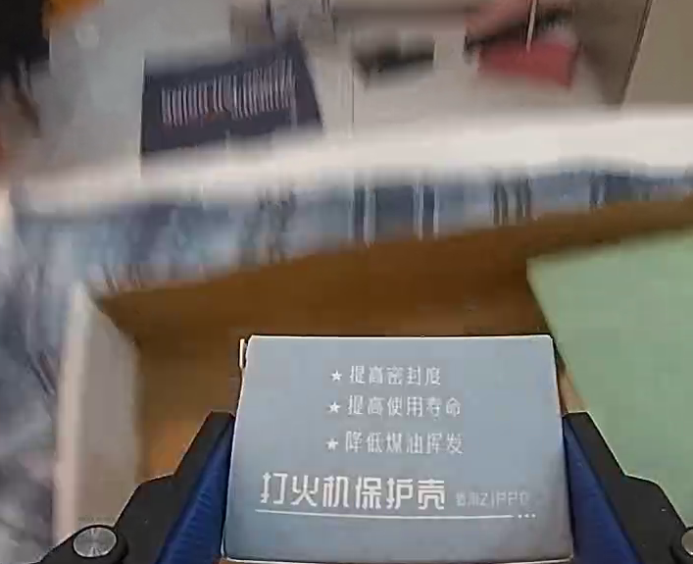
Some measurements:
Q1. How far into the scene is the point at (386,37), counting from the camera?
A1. About 150.8 cm.

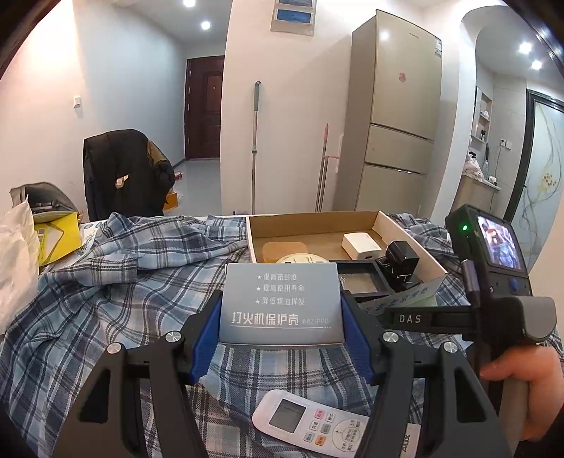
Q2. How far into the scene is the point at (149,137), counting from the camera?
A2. About 237.1 cm.

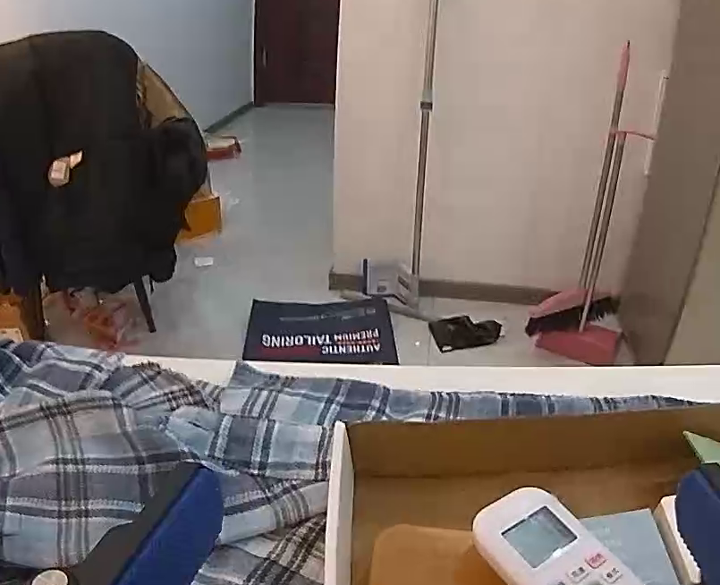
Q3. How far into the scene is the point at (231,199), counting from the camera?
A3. About 253.1 cm.

